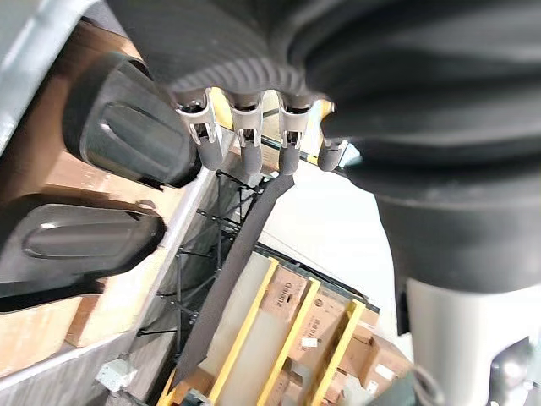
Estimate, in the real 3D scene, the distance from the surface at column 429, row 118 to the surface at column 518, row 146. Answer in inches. 0.6
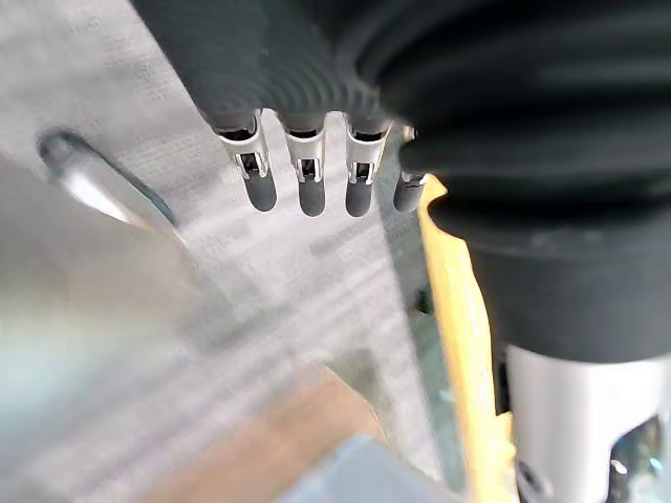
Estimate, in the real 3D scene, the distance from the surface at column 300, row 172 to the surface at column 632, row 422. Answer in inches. 5.8
